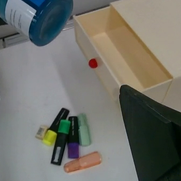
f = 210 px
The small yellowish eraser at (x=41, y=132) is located 410 millimetres from the end effector's fingertips.
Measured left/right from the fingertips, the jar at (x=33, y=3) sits 25 millimetres left.
